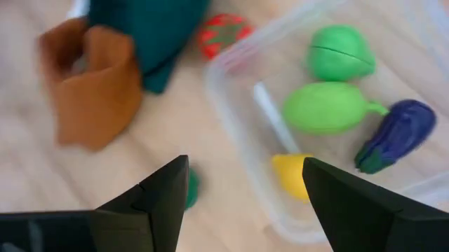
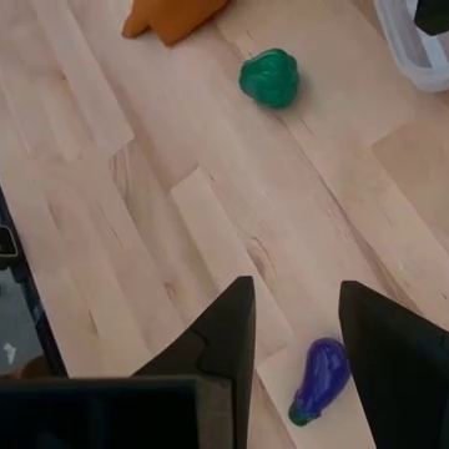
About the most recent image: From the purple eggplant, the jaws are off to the left as seen in the photo.
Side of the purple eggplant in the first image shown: right.
